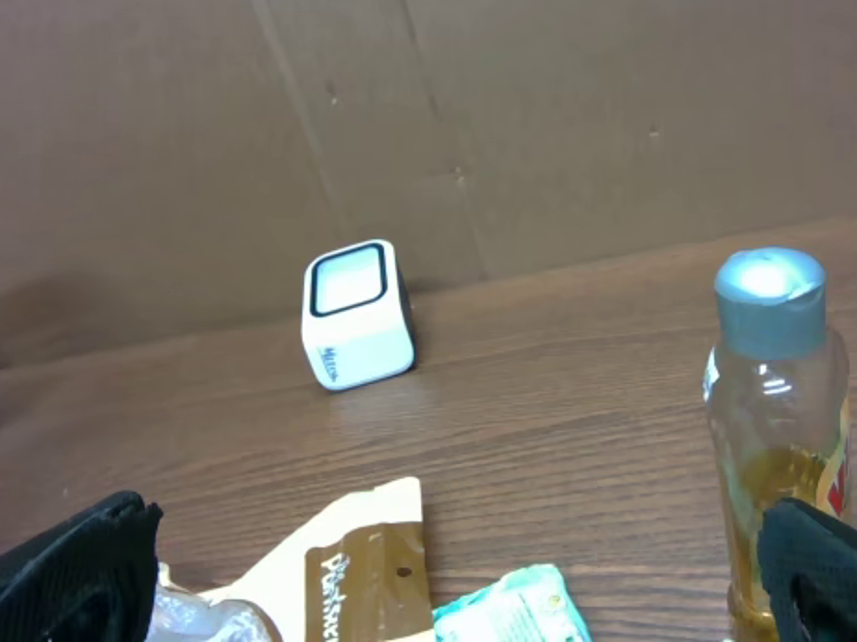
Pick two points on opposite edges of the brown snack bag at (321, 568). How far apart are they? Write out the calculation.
Physical size ≈ 9.5 cm
Opposite edges: (244, 576), (423, 559)
Size in the image = sqrt((423 - 244)^2 + (576 - 559)^2) = 180 px
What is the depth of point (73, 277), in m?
0.790
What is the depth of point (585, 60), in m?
0.532
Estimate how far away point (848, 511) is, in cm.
20.5
